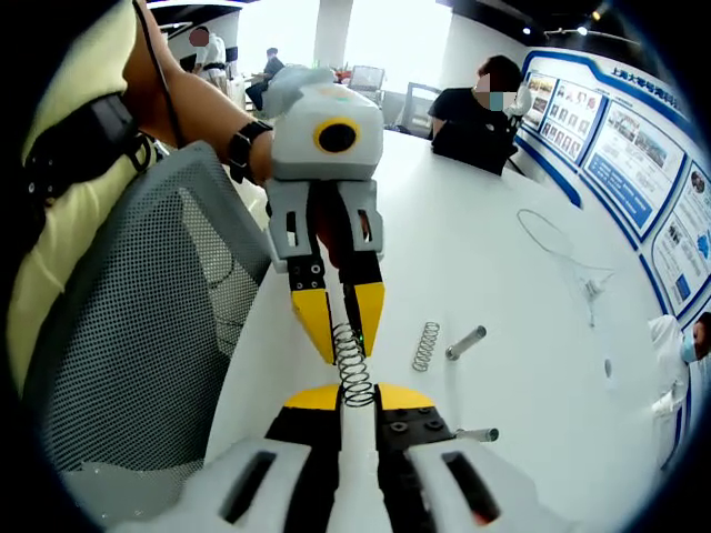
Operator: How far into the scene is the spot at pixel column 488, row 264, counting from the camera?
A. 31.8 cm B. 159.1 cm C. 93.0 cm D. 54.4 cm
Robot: A
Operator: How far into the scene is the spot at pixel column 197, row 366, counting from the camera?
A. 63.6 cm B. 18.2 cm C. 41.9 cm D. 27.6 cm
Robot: B
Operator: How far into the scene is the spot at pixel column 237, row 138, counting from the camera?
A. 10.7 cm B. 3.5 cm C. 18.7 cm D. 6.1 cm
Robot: C
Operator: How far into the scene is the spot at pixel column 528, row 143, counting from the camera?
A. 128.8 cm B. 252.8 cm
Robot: B
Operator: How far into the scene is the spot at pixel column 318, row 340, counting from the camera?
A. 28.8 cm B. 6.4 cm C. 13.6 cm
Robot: C
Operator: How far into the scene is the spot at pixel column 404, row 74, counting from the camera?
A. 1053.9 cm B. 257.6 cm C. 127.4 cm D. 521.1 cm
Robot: B
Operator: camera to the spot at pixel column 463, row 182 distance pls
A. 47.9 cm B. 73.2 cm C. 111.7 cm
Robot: A
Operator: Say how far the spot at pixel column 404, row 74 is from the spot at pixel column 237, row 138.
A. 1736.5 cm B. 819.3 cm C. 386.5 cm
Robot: C
